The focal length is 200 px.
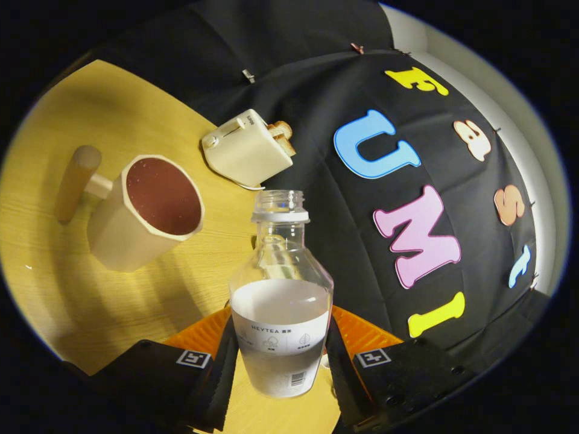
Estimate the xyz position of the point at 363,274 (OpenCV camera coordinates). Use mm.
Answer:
(266, 232, 640)

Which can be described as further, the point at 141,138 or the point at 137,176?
the point at 141,138

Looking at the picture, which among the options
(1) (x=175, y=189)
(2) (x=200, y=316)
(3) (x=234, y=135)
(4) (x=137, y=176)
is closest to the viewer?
(4) (x=137, y=176)

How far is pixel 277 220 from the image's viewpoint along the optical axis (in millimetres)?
98

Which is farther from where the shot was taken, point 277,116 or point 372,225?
point 277,116

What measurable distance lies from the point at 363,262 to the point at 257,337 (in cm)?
63.5

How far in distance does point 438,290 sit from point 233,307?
809 millimetres

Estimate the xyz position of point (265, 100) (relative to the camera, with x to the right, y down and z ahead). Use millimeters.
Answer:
(-119, -675, 825)

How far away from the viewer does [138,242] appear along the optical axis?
0.096m

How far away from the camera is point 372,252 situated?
64.2cm

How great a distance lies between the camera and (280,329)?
0.274 ft

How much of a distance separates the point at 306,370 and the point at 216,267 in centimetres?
21.1

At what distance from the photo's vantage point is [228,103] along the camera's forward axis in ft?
2.821

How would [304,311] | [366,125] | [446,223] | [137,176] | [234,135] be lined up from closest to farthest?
1. [304,311]
2. [137,176]
3. [234,135]
4. [446,223]
5. [366,125]

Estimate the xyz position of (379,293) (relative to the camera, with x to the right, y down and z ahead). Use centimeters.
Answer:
(33.0, 31.4, 61.6)

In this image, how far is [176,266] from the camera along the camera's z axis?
0.676 feet

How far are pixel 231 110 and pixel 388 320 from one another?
1.339m

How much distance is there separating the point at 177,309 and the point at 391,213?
0.690 metres

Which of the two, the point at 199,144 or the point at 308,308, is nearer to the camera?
the point at 308,308

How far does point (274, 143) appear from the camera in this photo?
0.391 metres

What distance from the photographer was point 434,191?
60.3 cm

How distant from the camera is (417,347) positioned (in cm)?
5.9

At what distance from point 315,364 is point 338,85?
3.605 feet
